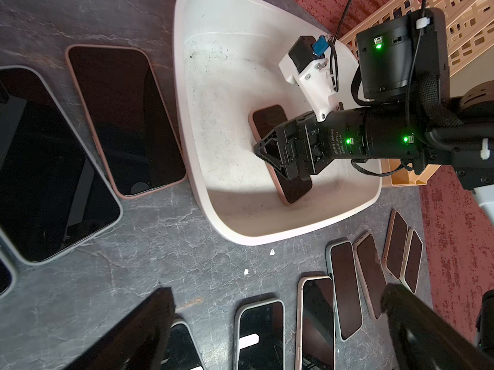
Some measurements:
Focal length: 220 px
**Across and up/down, how far is the phone at (138, 146) from where the TCP is pointing?
A: right: 0.15 m / up: 0.00 m B: left: 0.15 m / up: 0.00 m**
B

**What distance along the pointing axis separates the jaws from the phone at (138, 146)?
A: 0.23 m B: 0.16 m**
B

